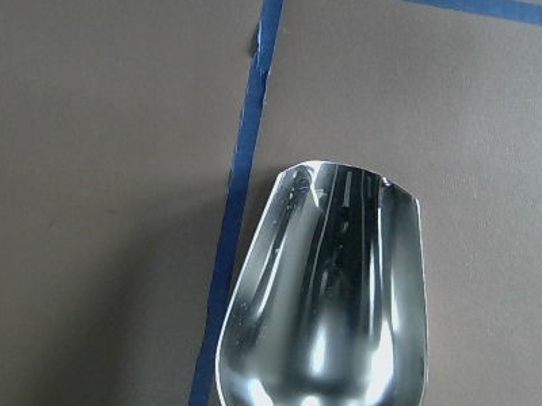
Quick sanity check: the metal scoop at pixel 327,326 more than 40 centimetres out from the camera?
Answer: no
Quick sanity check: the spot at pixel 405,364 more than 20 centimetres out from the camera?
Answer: yes
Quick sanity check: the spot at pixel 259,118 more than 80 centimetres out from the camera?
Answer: no
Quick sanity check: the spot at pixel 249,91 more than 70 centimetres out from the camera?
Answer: no
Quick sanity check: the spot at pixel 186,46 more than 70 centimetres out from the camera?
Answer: no
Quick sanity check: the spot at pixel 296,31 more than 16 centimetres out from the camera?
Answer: yes
